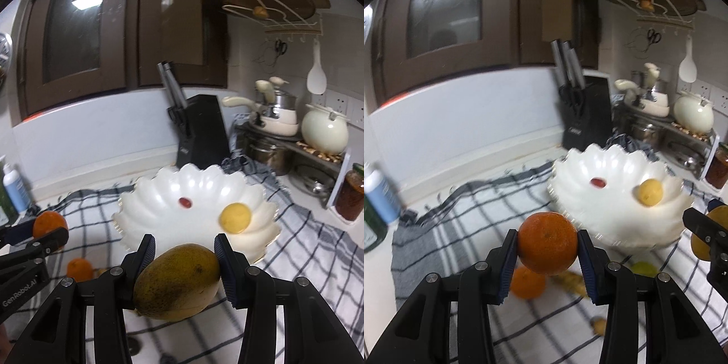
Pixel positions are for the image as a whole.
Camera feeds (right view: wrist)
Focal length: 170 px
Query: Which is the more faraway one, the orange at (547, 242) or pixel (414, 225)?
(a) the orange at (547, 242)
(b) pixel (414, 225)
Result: b
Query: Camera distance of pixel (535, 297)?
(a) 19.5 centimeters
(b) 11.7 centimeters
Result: a
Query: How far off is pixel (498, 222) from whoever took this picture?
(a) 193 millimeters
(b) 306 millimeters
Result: b
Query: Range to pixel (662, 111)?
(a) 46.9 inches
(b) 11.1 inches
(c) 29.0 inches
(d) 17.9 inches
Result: d
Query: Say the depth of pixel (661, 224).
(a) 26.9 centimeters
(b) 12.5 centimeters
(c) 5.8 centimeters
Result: a
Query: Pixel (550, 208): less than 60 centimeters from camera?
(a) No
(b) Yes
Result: b
